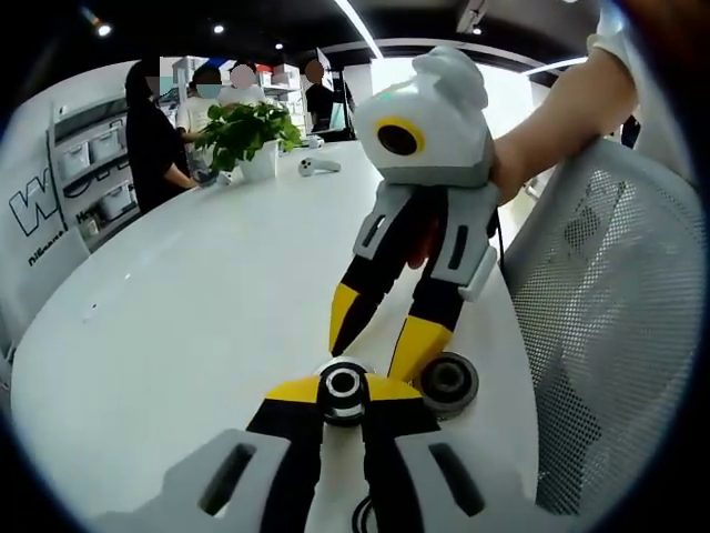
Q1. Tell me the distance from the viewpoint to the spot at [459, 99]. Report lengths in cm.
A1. About 8.9 cm

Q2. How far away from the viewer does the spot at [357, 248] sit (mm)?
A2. About 165 mm

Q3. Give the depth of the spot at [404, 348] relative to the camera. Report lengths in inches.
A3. About 4.7 in

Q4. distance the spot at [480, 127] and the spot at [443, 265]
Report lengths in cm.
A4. About 8.4 cm

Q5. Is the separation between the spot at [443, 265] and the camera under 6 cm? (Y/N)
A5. N

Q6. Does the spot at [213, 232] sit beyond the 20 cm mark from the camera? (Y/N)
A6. Y

